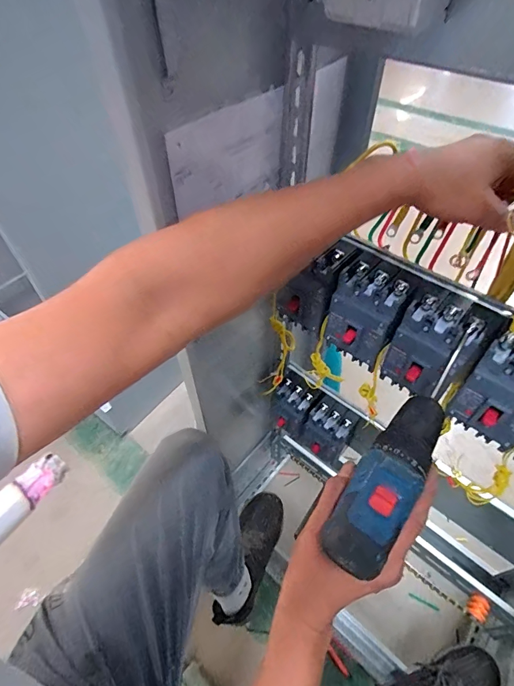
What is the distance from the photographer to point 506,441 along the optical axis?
39.6 centimetres

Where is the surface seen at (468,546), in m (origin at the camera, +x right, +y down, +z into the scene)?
(0.590, 0.568, 1.058)

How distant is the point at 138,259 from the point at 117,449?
1.159m

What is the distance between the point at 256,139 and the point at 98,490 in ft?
3.845

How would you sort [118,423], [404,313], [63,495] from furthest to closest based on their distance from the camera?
[118,423] → [63,495] → [404,313]

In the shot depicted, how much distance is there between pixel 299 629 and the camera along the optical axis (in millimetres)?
310

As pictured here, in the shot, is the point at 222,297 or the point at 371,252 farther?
the point at 371,252

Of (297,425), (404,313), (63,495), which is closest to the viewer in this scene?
(404,313)

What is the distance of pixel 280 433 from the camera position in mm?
1006

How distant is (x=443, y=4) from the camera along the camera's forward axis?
27.1 cm

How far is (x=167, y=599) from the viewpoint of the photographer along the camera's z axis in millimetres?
486

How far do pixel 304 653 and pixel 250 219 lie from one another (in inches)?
13.63

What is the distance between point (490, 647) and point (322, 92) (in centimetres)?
120.3

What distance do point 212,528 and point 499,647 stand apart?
80.7 centimetres

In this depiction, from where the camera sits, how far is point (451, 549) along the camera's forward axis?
1.036 m

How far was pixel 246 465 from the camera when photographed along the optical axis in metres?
1.176

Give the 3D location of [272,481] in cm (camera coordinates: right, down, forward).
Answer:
(5.0, 45.5, 124.7)

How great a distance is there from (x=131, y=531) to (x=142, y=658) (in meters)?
0.145

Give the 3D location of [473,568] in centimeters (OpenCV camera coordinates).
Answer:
(57.5, 59.8, 101.0)

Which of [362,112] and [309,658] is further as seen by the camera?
[362,112]

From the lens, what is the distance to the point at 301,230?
0.306 m

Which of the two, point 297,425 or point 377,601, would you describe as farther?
point 377,601

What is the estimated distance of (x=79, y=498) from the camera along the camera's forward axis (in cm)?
119.0
